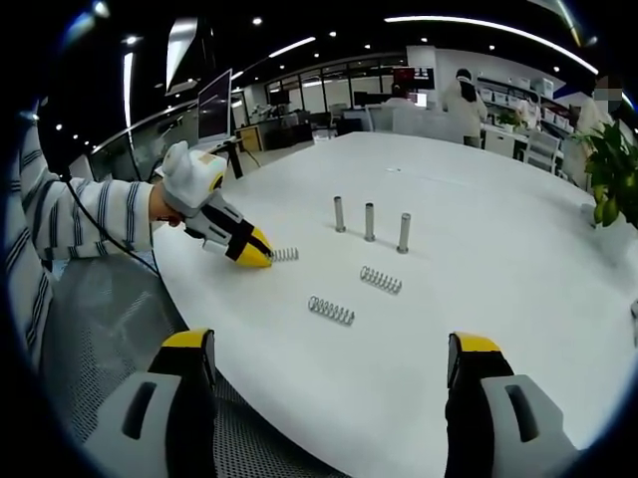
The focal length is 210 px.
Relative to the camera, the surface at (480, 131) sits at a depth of 189.1 centimetres.
